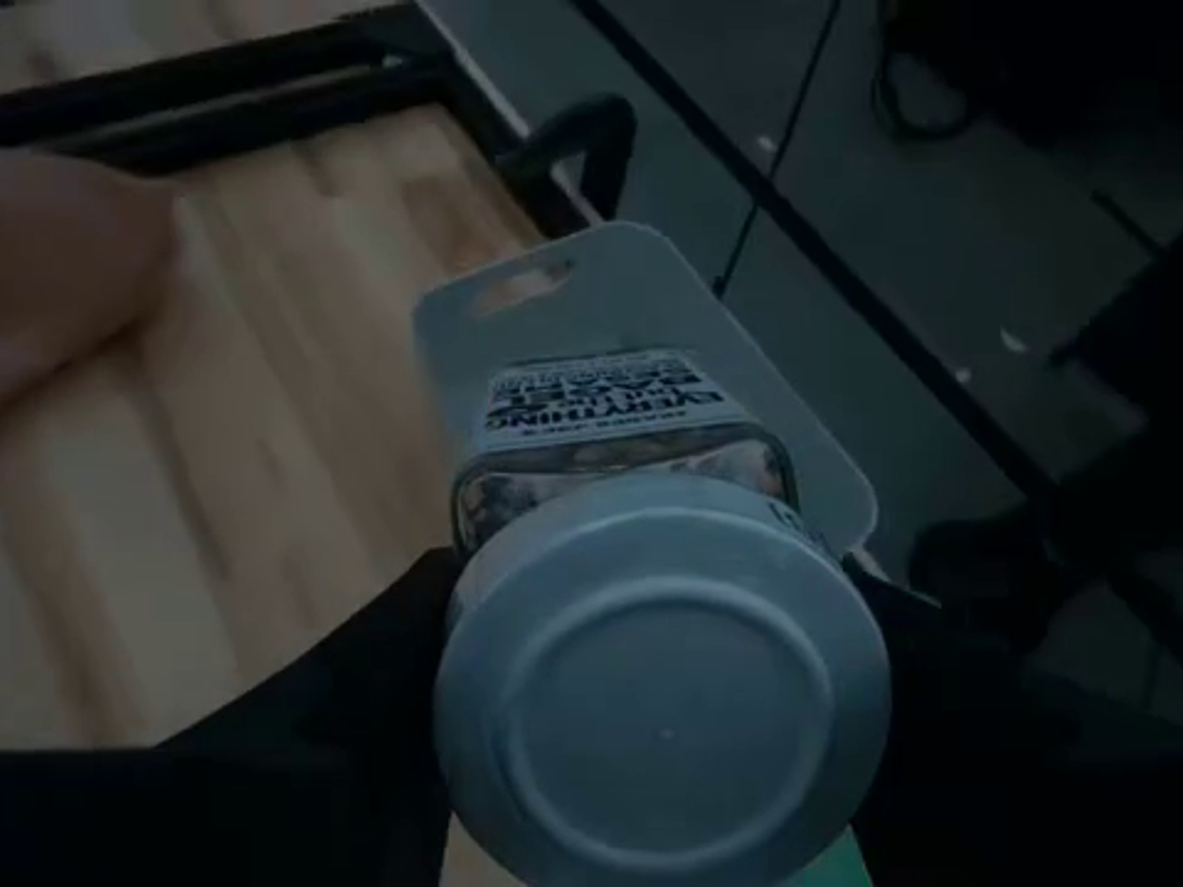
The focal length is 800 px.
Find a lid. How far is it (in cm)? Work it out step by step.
Location: (661, 686)
Edge pixels: (437, 680), (886, 680)
Span in the image = 886 - 437 = 449 px
Actual span ≈ 4.2 cm
Depth = focal length × actual span / span in the image = 800 × 4.2 / 449 = 7.5 cm
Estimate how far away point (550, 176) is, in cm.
50.6
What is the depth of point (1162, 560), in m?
1.460
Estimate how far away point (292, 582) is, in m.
0.368
